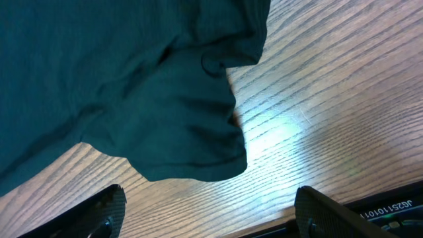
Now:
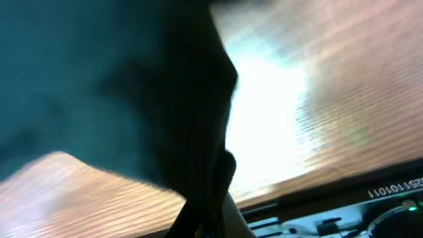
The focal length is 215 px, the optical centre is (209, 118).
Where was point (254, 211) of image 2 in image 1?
[266, 233]
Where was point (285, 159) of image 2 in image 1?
[290, 186]
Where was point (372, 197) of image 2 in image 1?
[364, 218]
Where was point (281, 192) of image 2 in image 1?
[288, 218]
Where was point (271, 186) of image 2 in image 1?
[279, 211]
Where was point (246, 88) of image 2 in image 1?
[255, 129]
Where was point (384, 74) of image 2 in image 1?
[355, 119]
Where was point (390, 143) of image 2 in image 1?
[373, 173]
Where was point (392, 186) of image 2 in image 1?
[379, 210]
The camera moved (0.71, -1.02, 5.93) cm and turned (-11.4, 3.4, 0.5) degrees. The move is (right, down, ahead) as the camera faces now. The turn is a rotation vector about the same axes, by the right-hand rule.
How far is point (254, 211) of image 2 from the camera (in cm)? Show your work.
Same point in image 1: (266, 233)
Lens distortion: small
With the camera's turn undone = (266, 233) rotated by (11.4, -3.4, -0.5) degrees = (249, 181)
Shift in y = 181 − 211 = -30 px
Pixels from centre = 181 − 118 = 63 px
Depth = (focal length × move down − pixels from centre × move ahead) / shift = (215 × (-1.02) − 63 × 5.93) / (-30) = (-219.3 − 373.59) / (-30) = -592.89 / (-30) = 19.8 cm
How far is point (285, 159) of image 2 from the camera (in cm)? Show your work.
Same point in image 1: (290, 186)
Lens distortion: small
With the camera's turn undone = (290, 186) rotated by (11.4, -3.4, -0.5) degrees = (273, 140)
Shift in y = 140 − 159 = -19 px
Pixels from centre = 140 − 118 = 22 px
Depth = (focal length × move down − pixels from centre × move ahead) / shift = (215 × (-1.02) − 22 × 5.93) / (-19) = (-219.3 − 130.46) / (-19) = -349.76 / (-19) = 18.4 cm
